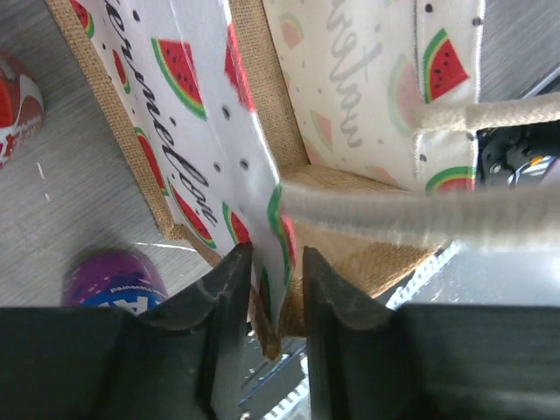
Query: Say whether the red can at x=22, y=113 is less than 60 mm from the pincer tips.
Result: No
